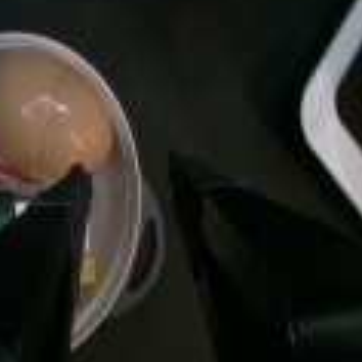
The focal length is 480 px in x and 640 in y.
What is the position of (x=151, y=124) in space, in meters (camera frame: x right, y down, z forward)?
(-0.017, -0.024, 0.267)

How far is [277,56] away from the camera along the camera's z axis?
281mm

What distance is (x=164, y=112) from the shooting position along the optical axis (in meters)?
0.269

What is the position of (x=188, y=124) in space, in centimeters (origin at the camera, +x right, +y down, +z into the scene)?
(0.4, -2.4, 27.3)

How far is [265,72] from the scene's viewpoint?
0.281m

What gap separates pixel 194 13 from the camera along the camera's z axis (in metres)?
0.268

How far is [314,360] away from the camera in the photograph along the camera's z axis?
0.077 meters

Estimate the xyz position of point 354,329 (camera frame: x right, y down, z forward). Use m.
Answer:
(0.026, 0.016, 0.078)

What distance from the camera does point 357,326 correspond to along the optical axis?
78 millimetres

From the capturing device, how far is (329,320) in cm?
7.8

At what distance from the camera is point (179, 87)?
0.270m

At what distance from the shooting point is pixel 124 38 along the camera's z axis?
260 millimetres
